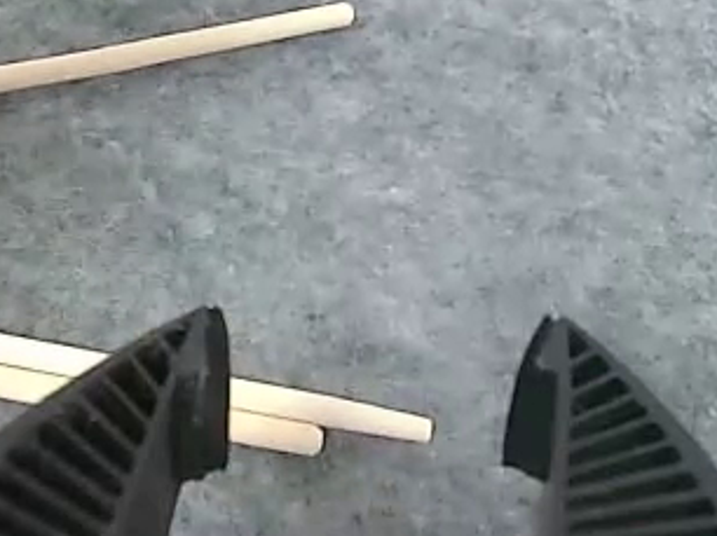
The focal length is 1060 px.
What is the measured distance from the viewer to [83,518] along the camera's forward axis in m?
0.098

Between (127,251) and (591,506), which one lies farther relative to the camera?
(127,251)

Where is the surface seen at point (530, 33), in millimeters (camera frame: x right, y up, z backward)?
(38, 52, -235)

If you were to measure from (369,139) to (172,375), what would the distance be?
0.358 ft

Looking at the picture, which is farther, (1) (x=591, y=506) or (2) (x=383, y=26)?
(2) (x=383, y=26)

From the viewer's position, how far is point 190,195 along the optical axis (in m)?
0.207

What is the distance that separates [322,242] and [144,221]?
0.114ft

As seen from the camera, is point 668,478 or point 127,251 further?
point 127,251

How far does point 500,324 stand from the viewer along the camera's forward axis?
203mm

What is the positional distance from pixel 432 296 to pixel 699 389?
0.166ft

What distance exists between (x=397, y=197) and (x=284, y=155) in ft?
0.080

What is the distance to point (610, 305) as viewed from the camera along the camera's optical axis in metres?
0.208

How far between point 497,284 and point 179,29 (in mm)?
87

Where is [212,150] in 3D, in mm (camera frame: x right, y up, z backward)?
(-30, 24, -213)

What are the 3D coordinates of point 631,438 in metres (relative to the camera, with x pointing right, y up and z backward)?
(0.027, -0.017, -0.112)

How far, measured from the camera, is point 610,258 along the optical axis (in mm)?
213

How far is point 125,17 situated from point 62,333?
0.075 metres

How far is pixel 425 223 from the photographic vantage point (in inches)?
8.29

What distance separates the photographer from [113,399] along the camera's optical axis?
114 millimetres

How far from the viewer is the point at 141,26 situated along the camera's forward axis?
224mm

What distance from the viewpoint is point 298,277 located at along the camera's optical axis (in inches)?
7.95
